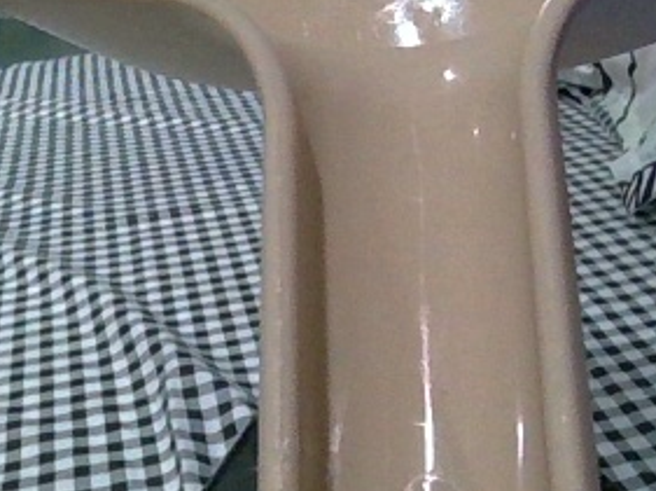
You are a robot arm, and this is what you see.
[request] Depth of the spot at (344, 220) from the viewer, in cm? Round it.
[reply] 10 centimeters
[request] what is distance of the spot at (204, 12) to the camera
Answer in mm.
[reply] 94 millimeters
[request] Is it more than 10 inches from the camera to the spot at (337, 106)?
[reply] Nope
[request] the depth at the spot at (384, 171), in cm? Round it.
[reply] 10 centimeters
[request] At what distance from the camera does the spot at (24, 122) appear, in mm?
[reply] 1228 millimeters
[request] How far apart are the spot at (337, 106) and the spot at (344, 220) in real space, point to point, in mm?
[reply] 15 millimeters
